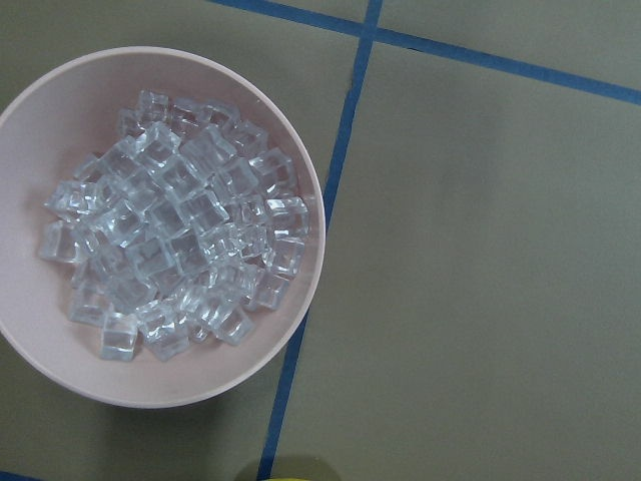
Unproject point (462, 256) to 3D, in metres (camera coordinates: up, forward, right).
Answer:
(-0.013, 0.355, 0.108)

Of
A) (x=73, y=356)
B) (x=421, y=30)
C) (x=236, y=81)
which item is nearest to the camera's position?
(x=236, y=81)

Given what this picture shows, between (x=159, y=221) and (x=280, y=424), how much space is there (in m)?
0.184

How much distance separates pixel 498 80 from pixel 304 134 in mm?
150

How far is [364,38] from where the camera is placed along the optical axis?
345 millimetres

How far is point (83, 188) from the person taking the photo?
0.976ft

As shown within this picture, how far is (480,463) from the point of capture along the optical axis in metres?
0.365

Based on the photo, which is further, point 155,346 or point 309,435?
point 309,435

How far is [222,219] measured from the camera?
29.7 cm

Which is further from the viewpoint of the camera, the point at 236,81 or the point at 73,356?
the point at 73,356

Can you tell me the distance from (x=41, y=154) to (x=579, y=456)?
44.7cm

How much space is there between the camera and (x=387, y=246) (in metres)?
0.354

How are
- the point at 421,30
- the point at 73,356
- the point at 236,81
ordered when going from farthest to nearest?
the point at 421,30 → the point at 73,356 → the point at 236,81

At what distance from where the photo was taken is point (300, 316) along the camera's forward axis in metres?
0.261

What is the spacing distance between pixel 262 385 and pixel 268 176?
16.7 centimetres

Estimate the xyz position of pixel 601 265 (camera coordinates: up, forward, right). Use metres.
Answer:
(-0.020, 0.355, 0.215)

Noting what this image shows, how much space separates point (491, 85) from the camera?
34.7 cm

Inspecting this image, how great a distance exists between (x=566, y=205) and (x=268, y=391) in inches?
10.60

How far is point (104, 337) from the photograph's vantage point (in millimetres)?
300

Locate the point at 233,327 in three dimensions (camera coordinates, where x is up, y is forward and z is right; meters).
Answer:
(-0.059, 0.308, -0.058)

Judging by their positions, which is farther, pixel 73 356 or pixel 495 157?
pixel 495 157

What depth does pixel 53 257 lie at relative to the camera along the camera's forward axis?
304 mm

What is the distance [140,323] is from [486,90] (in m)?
0.297
